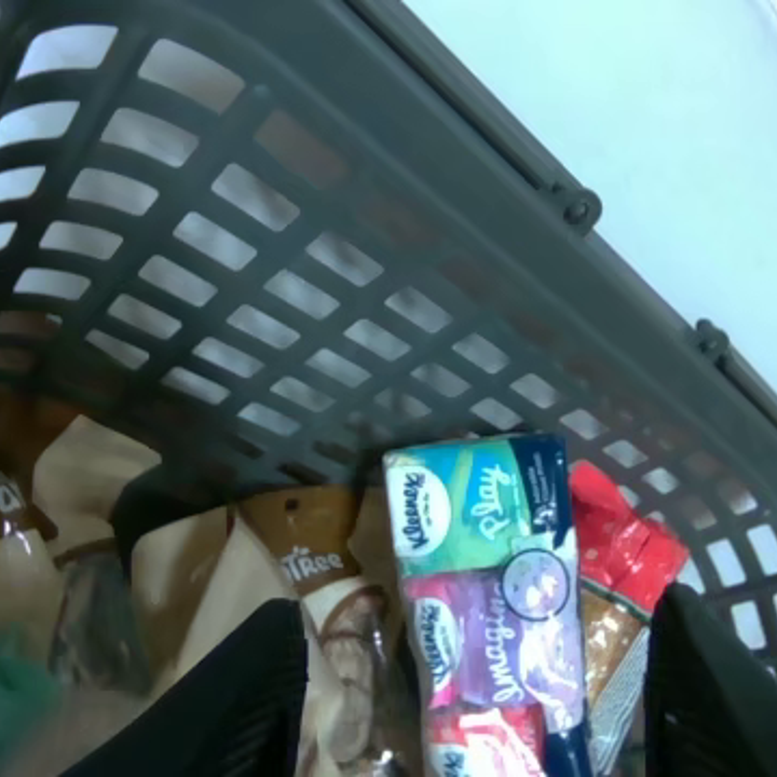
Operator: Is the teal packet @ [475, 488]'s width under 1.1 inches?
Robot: No
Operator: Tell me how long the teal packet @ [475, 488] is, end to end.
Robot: 2.9 inches
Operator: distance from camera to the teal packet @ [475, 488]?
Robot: 11.2 inches
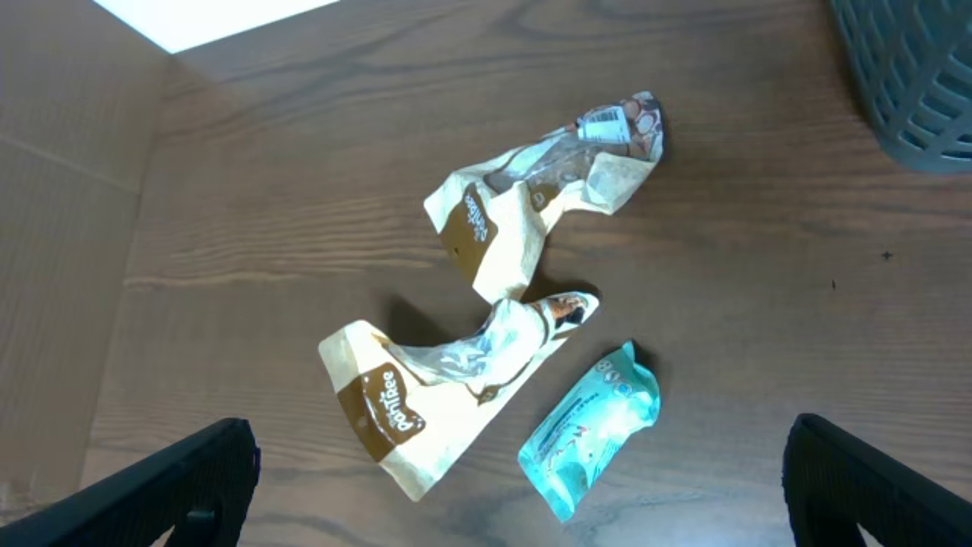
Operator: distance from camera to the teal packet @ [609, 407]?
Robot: 13.0 inches
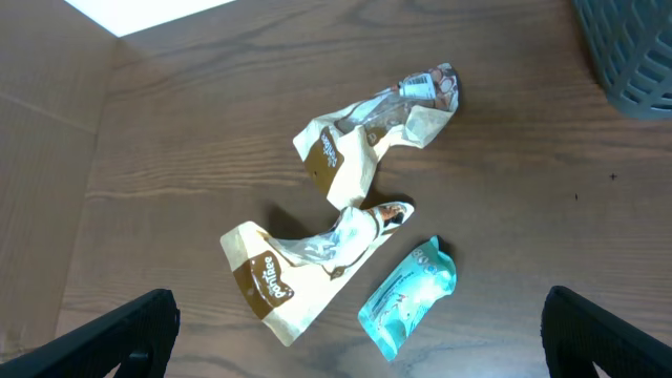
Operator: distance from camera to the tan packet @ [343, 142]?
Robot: 15.3 inches
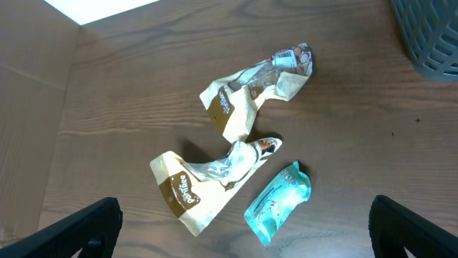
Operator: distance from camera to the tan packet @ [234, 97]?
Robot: 15.3 inches
